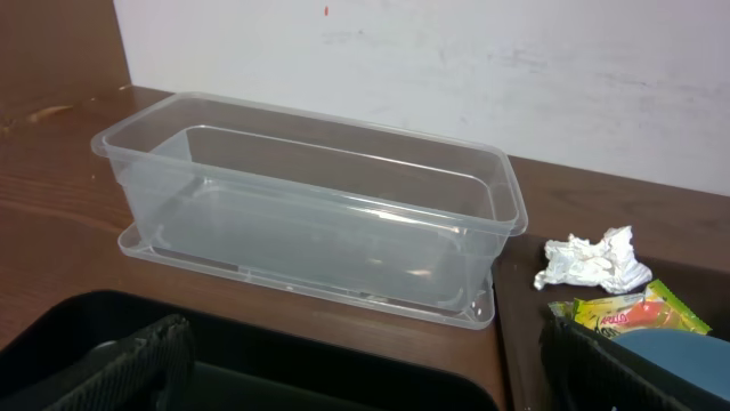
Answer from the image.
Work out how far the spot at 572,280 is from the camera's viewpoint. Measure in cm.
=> around 34.1 centimetres
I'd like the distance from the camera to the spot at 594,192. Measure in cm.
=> around 51.1 centimetres
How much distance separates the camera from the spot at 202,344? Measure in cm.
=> around 23.7 centimetres
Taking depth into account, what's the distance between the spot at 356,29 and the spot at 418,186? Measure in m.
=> around 0.300 metres
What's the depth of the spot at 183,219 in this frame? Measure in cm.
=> around 29.4 centimetres
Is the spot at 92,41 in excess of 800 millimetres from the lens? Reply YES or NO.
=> NO
